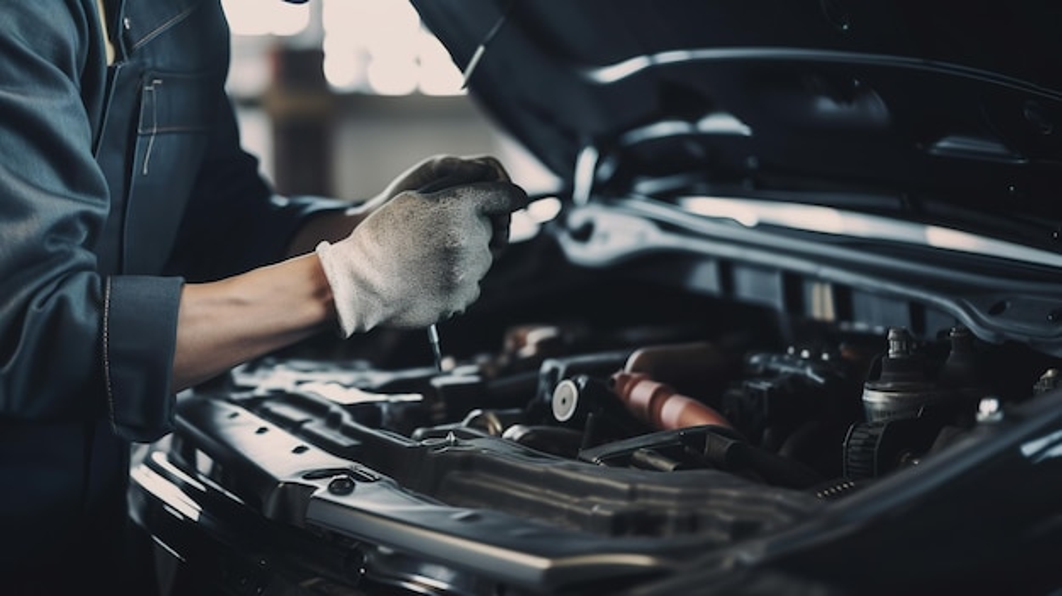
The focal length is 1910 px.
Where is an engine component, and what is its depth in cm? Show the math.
Position in the image: (662, 403)
Endpoints: (609, 381), (730, 427)
Span in the image = sqrt((730 - 609)^2 + (427 - 381)^2) = 129 px
Real span ≈ 10.3 cm
Depth = focal length * real span / span in the image = 1910 * 10.3 / 129 = 152.5 cm
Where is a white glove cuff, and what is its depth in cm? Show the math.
Position in the image: (340, 289)
Endpoints: (324, 241), (353, 333)
Span in the image = sqrt((353 - 324)^2 + (333 - 241)^2) = 96 px
Real span ≈ 7.0 cm
Depth = focal length * real span / span in the image = 1910 * 7.0 / 96 = 139.3 cm
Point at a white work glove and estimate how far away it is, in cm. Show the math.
Position in the image: (421, 247)
Endpoints: (338, 316), (506, 175)
Span in the image = sqrt((506 - 338)^2 + (316 - 175)^2) = 219 px
Real span ≈ 16.3 cm
Depth = focal length * real span / span in the image = 1910 * 16.3 / 219 = 142.2 cm
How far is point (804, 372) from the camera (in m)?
1.562
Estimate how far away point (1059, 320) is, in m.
1.448
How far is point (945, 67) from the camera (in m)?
1.484
